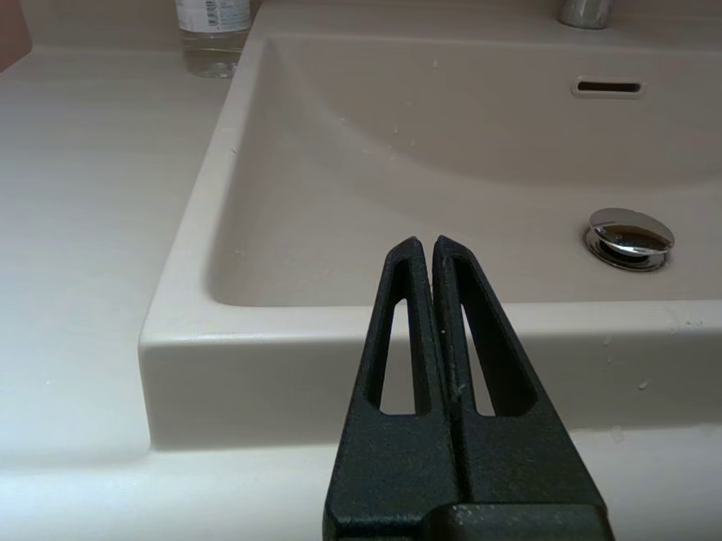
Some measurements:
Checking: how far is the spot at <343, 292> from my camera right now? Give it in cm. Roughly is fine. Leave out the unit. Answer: 29
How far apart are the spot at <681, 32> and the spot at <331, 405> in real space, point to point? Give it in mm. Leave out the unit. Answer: 531
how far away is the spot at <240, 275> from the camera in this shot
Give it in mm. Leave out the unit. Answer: 223
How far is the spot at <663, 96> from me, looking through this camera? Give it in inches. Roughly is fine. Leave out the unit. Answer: 18
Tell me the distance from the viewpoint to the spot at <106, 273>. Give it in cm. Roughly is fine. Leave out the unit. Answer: 28
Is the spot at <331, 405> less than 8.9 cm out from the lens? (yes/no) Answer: No
